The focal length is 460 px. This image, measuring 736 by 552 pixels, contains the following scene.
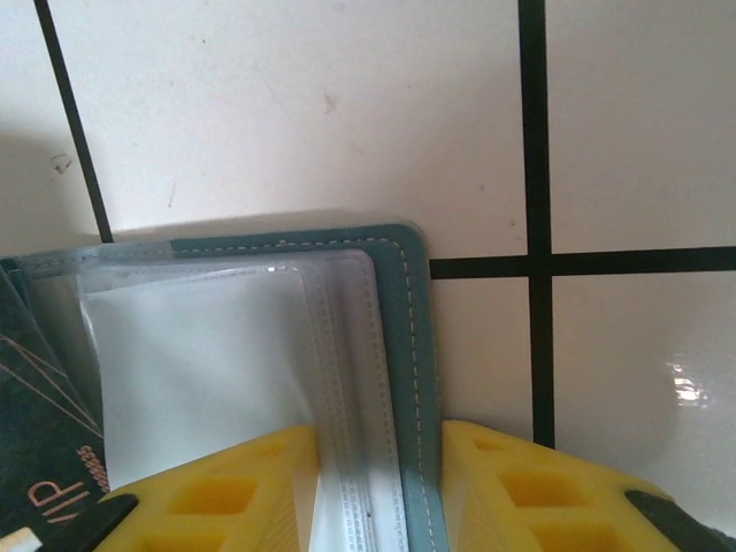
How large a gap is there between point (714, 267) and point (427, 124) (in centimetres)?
5.2

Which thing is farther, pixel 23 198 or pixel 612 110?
pixel 23 198

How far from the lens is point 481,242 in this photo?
3.22 inches

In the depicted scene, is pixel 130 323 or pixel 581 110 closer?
pixel 581 110

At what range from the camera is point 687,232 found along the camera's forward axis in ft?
0.233

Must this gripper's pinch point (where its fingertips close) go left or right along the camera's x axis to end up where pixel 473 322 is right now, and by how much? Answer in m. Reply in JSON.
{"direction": "right", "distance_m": 0.018}

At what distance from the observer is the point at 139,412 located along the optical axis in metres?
0.100

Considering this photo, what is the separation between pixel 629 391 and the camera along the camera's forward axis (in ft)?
0.266

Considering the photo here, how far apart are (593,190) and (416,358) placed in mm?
43

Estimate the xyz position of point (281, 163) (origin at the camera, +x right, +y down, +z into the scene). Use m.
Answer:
(-0.017, -0.023, 0.090)

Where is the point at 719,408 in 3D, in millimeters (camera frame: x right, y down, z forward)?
(60, 22, 77)

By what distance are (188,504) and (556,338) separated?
0.220ft

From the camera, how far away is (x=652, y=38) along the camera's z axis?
65 mm

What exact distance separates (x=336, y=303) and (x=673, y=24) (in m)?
0.068

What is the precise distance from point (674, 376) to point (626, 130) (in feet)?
0.140

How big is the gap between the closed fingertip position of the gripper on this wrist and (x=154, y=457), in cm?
5.1

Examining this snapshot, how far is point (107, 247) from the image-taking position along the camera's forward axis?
0.350 ft

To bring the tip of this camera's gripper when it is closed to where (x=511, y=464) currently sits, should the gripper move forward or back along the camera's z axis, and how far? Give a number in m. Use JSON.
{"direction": "back", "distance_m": 0.022}

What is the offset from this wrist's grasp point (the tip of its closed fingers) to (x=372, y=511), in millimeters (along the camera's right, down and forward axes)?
(-1, 14, 3)

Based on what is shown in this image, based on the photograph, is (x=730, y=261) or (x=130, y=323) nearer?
(x=730, y=261)

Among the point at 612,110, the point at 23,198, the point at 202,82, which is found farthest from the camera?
the point at 23,198

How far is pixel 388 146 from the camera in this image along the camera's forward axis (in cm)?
8.2

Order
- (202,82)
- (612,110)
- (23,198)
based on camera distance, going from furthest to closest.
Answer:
(23,198)
(202,82)
(612,110)

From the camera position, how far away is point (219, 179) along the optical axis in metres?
0.096

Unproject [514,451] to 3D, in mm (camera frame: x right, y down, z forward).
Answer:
(24, 28, 75)

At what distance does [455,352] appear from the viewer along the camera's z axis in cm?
9.0
